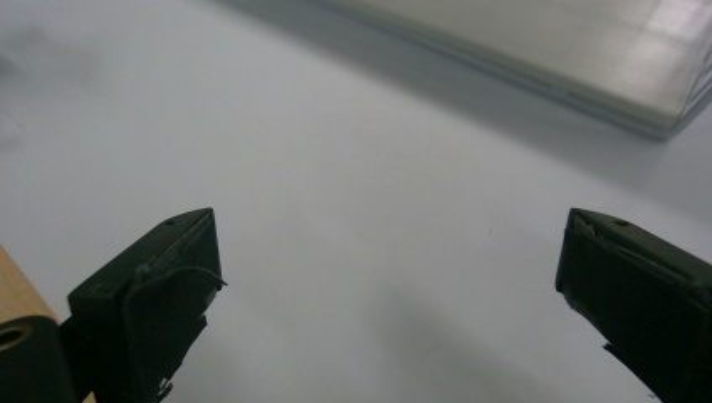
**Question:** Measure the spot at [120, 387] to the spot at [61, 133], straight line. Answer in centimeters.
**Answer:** 22 centimeters

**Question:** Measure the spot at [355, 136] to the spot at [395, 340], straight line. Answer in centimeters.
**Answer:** 11 centimeters

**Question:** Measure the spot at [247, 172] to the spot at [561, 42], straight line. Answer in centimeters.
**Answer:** 20 centimeters

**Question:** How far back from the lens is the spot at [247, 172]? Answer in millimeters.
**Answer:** 196 millimeters

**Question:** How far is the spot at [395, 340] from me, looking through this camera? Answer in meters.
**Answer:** 0.15 meters

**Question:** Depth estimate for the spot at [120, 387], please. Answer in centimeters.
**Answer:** 6 centimeters

